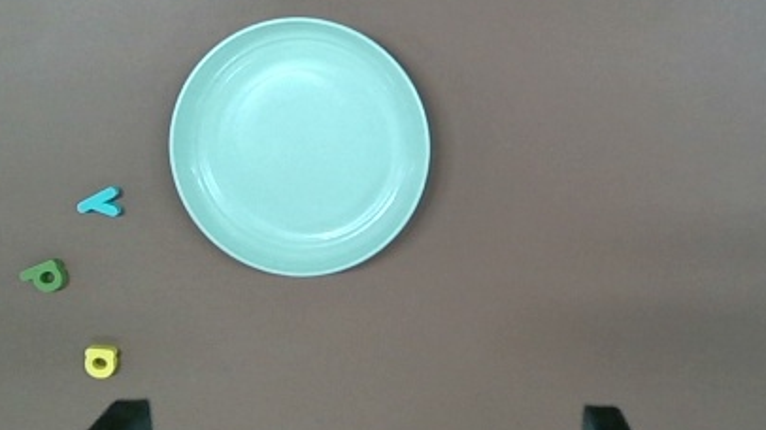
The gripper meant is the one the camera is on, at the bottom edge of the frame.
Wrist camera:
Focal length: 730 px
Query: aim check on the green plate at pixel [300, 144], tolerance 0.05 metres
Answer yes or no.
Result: no
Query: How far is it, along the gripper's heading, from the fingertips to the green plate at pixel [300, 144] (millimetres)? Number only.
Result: 415
